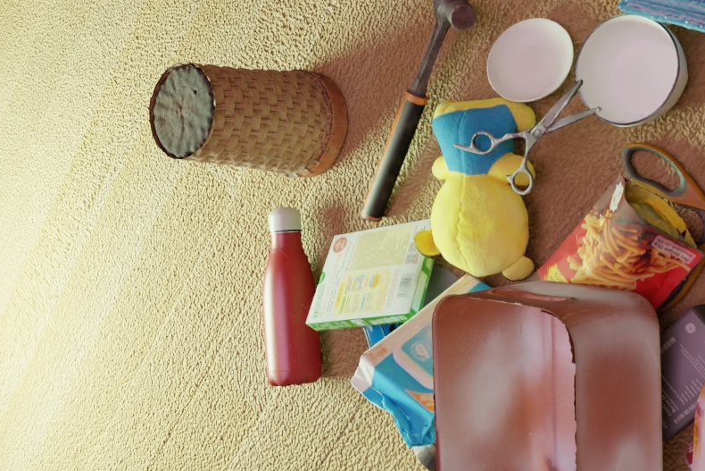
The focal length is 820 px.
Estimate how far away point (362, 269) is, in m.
1.012
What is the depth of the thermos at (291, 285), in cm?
111.6
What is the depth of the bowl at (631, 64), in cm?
85.6
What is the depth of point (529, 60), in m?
0.926
